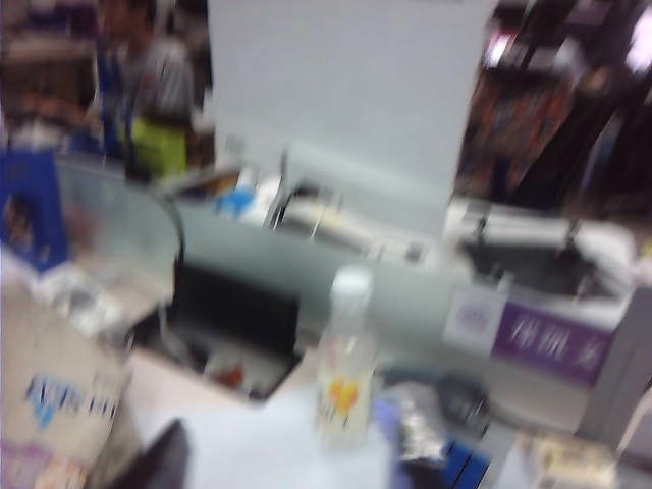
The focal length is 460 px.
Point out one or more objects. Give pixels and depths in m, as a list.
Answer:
- bag (46,428): 0.495 m

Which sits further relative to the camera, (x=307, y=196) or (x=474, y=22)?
(x=307, y=196)

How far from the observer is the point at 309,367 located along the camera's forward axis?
650 millimetres

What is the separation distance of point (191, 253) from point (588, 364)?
1.926ft

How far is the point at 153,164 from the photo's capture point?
1.003m

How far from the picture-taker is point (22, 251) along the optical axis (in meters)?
0.828

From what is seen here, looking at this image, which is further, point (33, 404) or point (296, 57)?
point (296, 57)

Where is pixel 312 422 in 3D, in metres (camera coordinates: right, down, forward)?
(-0.024, 0.218, 0.566)

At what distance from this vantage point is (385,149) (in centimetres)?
69.9

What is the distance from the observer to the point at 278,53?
0.771 meters

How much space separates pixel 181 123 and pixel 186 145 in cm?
4.7

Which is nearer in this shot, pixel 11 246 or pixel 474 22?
pixel 474 22

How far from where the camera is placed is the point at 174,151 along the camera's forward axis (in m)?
1.014

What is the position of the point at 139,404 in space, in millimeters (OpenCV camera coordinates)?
(-238, 200, 575)

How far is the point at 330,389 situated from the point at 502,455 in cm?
21.9

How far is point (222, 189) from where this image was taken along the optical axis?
3.622 ft

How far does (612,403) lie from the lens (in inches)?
19.75

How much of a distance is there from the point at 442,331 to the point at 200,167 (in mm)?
736
